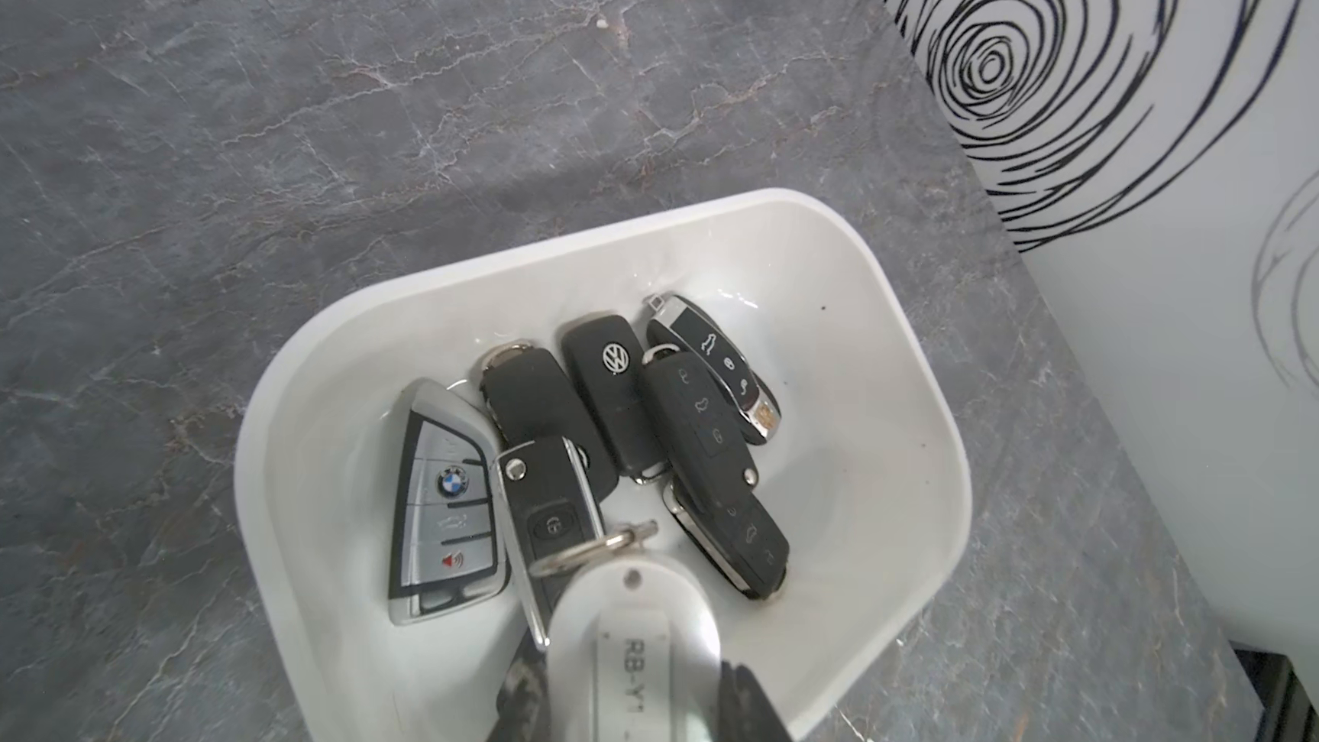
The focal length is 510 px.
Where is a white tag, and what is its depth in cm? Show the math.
Pixel: (631, 672)
Opposite edges: (595, 730), (672, 730)
Apparent span = 672 - 595 = 77 px
True span ≈ 1.3 cm
Distance from the camera = focal length × true span / apparent span = 510 × 1.3 / 77 = 8.6 cm
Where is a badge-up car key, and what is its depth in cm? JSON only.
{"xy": [447, 558], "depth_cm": 17.9}
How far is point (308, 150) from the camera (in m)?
0.207
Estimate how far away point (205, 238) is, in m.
0.185
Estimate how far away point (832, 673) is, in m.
0.173
